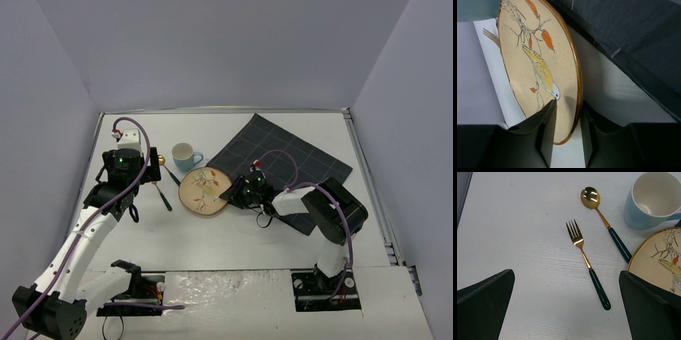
sensor-to-plate @ (675, 264) distance - 13.4 inches.
nearer item, the surface at (629, 193) vs the matching spoon @ (604, 221) - The surface at (629, 193).
the matching spoon @ (604, 221) / the surface at (629, 193) distance - 3.6 inches.
the gold fork @ (586, 261) camera range - 14.2 inches.
which farther the surface at (566, 186) or the surface at (603, 324) - The surface at (566, 186).
the surface at (536, 243) camera distance - 14.9 inches.
